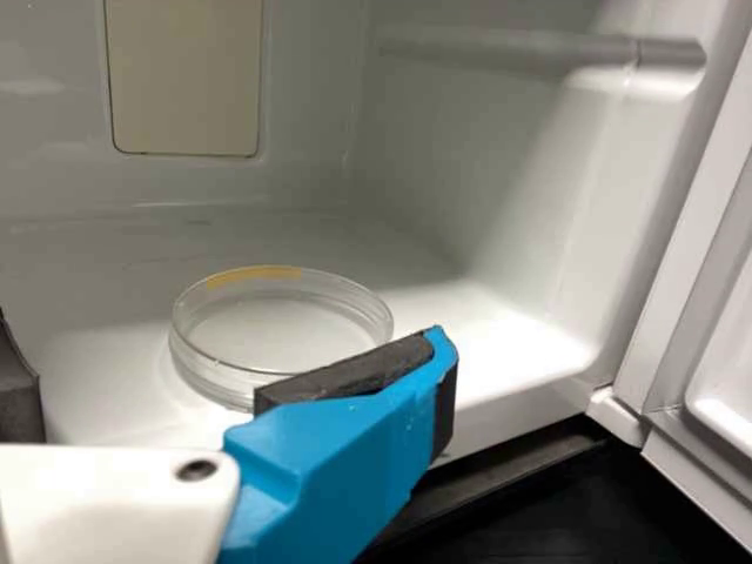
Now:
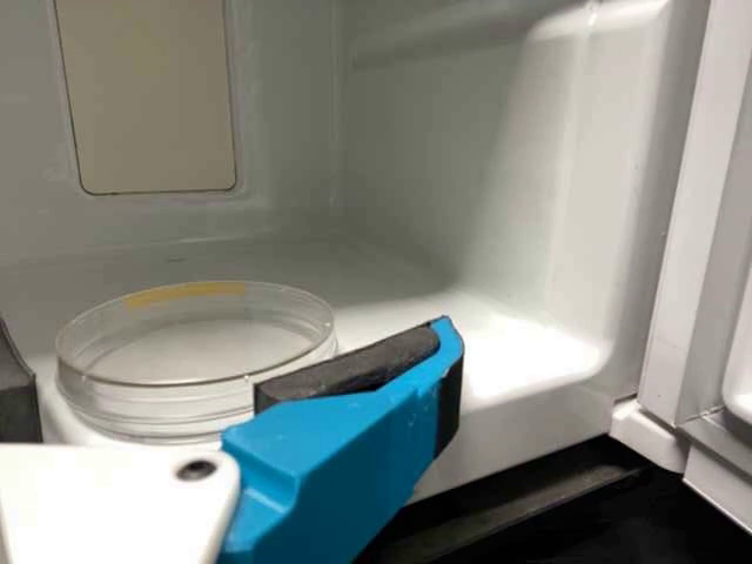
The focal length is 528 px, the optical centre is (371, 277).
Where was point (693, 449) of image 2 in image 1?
[653, 432]
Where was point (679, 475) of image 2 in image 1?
[638, 449]
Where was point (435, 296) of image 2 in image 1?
[445, 285]
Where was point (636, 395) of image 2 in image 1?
[612, 384]
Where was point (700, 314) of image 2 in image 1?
[675, 334]
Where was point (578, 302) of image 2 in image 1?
[577, 309]
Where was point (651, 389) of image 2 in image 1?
[626, 383]
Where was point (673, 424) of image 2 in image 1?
[640, 412]
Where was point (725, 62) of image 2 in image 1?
[730, 148]
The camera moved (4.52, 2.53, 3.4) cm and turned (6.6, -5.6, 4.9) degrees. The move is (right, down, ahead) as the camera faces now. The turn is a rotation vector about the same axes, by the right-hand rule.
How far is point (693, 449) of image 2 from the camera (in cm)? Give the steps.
In image 1: (653, 432)
Lens distortion: small
Corrected for the turn = (653, 432) rotated by (-6.6, 5.6, -4.9) degrees = (753, 483)
Disparity in x = 753 - 693 = 60 px
Pixels from centre = 753 - 371 = 382 px
Depth = (focal length × move right - pixels from centre × move ahead) / disparity = (528 × 4.52 - 382 × 3.4) / 60 = (2386.56 - 1298.8) / 60 = 1087.76 / 60 = 18.1 cm
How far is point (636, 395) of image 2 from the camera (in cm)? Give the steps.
In image 1: (612, 384)
Lens distortion: small
Corrected for the turn = (612, 384) rotated by (-6.6, 5.6, -4.9) degrees = (698, 431)
Disparity in x = 698 - 636 = 62 px
Pixels from centre = 698 - 371 = 327 px
Depth = (focal length × move right - pixels from centre × move ahead) / disparity = (528 × 4.52 - 327 × 3.4) / 62 = (2386.56 - 1111.8) / 62 = 1274.76 / 62 = 20.6 cm
